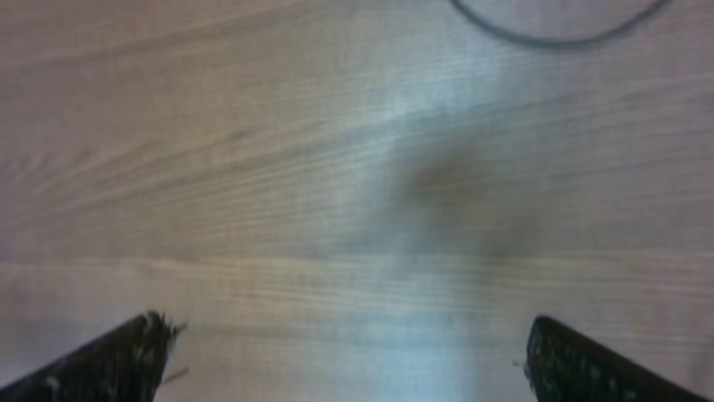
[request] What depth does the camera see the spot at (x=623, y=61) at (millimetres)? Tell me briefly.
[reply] Close to 251mm.
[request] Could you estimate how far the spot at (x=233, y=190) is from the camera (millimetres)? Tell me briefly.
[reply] I'd say 341mm.
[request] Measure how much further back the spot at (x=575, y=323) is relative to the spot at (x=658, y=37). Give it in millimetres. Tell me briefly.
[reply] Around 46mm, I think.
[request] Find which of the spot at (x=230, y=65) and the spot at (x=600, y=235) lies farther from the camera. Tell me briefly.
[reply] The spot at (x=230, y=65).
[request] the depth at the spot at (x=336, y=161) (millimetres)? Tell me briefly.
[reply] I'd say 312mm.
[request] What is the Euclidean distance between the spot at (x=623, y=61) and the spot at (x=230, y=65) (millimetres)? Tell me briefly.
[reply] Roughly 307mm in a straight line.
